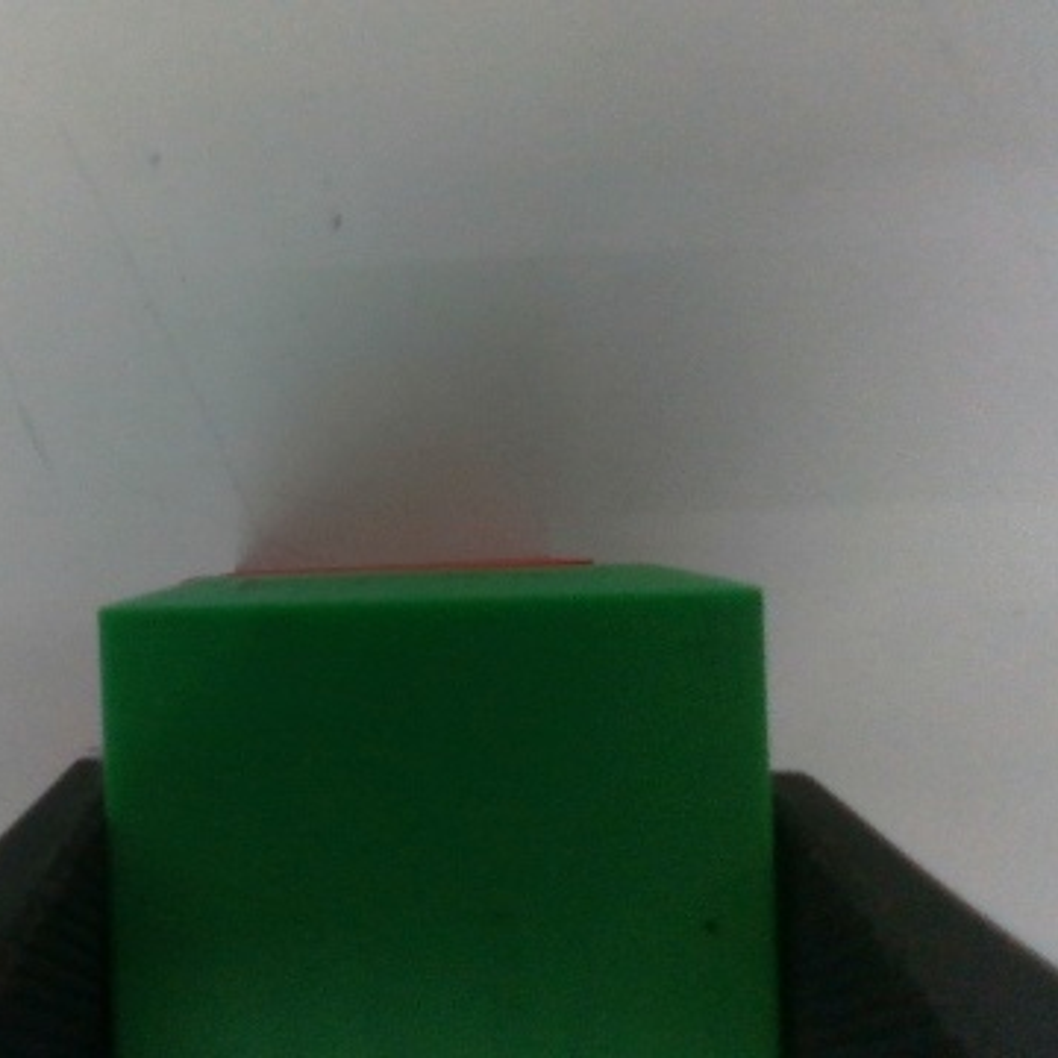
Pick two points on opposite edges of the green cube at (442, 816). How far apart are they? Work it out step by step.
Real size: about 5.3 cm
Edge pixels: (112, 826), (767, 808)
Apparent size = sqrt((767 - 112)^2 + (826 - 808)^2) = 655 px
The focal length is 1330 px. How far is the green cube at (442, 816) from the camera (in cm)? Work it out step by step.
Distance from the camera = focal length * real size / apparent size = 1330 * 5.3 / 655 = 10.8 cm
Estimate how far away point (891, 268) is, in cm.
20.4
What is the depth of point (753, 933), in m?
0.106
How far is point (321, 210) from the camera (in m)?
0.205
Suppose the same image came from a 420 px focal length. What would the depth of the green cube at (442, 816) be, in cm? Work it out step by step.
Distance from the camera = focal length * real size / apparent size = 420 * 5.3 / 655 = 3.4 cm
